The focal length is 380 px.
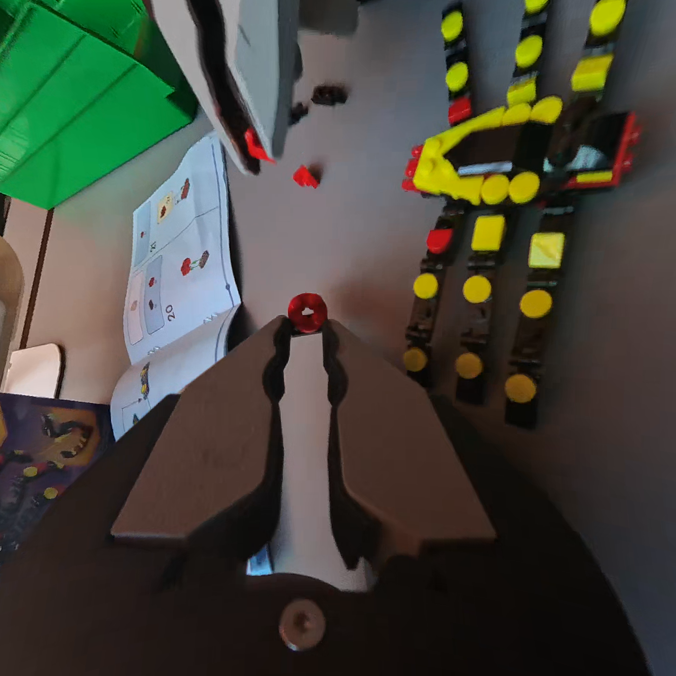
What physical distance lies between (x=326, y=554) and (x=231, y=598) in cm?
10.6

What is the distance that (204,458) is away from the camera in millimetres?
75

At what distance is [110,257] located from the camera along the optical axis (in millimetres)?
305

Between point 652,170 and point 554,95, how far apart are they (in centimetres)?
4.4

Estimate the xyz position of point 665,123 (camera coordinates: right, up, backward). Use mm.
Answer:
(95, 62, -124)

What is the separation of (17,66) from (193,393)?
277 mm

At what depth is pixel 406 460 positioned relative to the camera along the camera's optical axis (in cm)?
7.8

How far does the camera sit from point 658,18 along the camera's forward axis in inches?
5.23

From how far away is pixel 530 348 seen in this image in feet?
0.384

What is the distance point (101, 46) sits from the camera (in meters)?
0.216

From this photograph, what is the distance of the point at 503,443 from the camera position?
123 mm

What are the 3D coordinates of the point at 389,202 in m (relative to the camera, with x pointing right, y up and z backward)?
(0.021, 0.057, -0.170)

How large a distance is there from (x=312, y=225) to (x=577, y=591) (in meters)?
0.169

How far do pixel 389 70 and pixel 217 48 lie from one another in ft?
0.299

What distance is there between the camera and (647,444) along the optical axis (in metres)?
0.106

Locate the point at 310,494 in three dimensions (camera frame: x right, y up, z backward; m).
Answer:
(-0.012, -0.065, -0.153)

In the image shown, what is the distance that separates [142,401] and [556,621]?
20.7cm

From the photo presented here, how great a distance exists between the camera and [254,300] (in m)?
0.200
